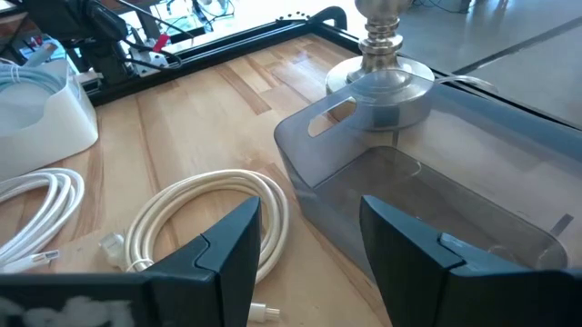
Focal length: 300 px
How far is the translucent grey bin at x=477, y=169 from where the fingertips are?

Around 23.6 cm

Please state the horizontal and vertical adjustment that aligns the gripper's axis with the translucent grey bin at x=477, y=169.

Right by 16.6 cm, then down by 4.6 cm

